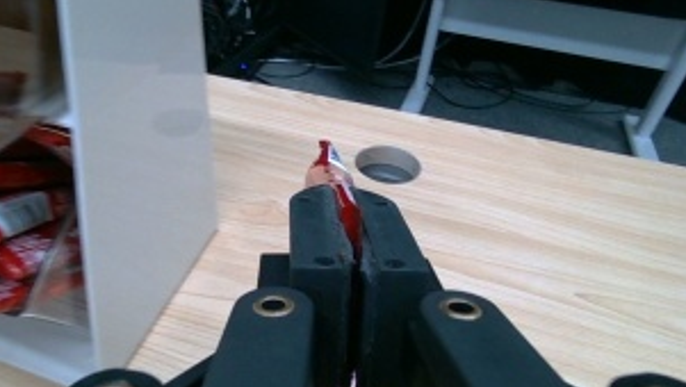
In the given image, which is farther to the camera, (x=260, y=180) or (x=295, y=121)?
(x=295, y=121)

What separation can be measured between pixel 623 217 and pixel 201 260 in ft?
0.94

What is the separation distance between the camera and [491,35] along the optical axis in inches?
65.90

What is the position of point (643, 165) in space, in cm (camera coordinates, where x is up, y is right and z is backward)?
(2.2, 23.7, -41.6)

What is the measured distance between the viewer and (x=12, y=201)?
0.17 meters

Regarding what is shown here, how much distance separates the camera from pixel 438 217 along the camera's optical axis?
0.34 m

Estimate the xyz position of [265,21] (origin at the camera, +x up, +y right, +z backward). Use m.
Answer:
(0.655, -0.300, -1.895)

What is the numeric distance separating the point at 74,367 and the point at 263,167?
189mm

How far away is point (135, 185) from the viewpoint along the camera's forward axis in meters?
0.20

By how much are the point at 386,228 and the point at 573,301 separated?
24.0 cm

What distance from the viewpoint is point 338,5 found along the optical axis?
5.198 ft

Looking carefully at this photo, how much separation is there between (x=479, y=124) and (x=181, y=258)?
1.58 meters

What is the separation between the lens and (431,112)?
5.768 ft

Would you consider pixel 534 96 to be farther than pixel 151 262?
Yes

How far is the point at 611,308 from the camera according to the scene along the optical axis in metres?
0.29

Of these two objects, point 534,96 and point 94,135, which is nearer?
point 94,135

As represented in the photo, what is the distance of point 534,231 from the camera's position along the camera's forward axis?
1.107ft
